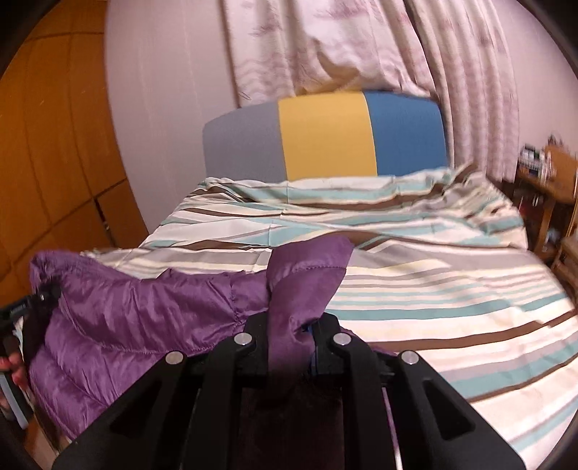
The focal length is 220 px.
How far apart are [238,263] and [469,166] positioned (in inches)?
35.03

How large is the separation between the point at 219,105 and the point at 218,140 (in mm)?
361

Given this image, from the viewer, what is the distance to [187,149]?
4.016 feet

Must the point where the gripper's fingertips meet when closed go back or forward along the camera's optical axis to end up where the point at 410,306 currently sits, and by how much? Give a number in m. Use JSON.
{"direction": "forward", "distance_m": 0.141}

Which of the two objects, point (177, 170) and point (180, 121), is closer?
point (180, 121)

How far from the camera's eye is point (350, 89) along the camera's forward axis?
0.81 meters

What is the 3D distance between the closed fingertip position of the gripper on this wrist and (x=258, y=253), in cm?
31.5

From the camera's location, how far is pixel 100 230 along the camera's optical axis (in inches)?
44.15

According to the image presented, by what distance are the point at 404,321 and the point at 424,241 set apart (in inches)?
6.92

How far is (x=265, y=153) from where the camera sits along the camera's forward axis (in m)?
0.88

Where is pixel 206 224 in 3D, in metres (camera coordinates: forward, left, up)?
(0.615, 0.239, 0.051)

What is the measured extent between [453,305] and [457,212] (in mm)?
517

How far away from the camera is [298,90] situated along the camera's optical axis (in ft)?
2.96

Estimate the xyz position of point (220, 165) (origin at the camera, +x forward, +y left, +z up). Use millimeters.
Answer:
(933, 308, 349)

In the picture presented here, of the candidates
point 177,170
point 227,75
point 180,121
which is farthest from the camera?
point 177,170

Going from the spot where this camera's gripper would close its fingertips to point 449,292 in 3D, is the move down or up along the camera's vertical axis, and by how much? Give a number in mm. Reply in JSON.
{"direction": "down", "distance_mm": 39}

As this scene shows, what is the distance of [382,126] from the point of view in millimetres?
779

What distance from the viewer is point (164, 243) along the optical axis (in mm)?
571

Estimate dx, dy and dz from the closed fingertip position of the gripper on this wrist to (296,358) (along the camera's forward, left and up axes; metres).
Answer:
(-0.059, -0.002, -0.004)

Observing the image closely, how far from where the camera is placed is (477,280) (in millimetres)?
253

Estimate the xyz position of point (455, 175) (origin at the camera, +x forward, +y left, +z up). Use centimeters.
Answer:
(66.9, -66.2, 26.4)

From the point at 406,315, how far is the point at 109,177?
182.8 centimetres

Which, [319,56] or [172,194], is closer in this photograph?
[319,56]

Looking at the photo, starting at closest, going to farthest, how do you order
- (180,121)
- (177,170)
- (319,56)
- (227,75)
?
(319,56) < (227,75) < (180,121) < (177,170)

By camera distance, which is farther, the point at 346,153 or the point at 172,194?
the point at 172,194

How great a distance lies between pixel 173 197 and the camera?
1.44m

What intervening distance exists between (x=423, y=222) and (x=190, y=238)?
2.068ft
